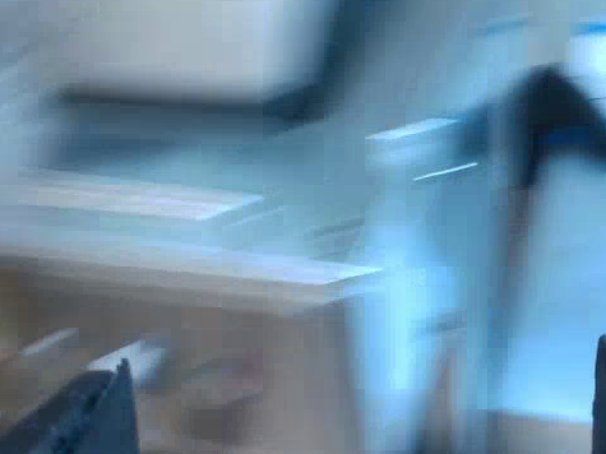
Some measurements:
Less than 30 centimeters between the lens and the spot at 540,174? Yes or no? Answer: No.
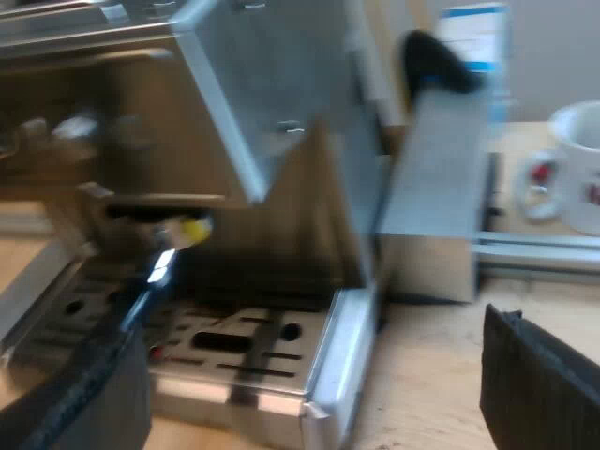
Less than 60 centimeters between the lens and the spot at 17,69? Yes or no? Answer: Yes.
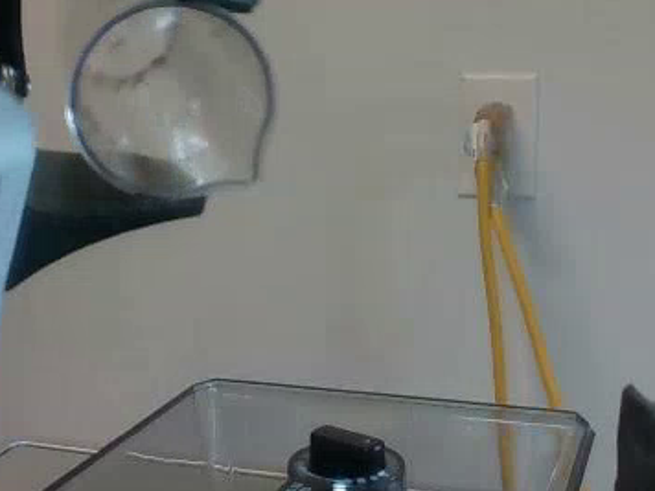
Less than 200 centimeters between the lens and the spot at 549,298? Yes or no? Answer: Yes.
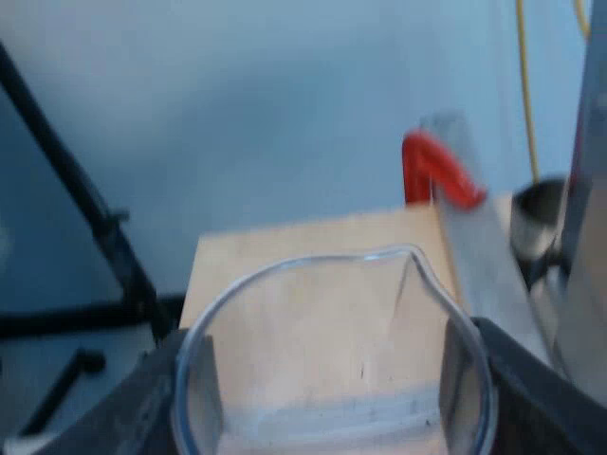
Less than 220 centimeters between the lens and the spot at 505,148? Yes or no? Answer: Yes.
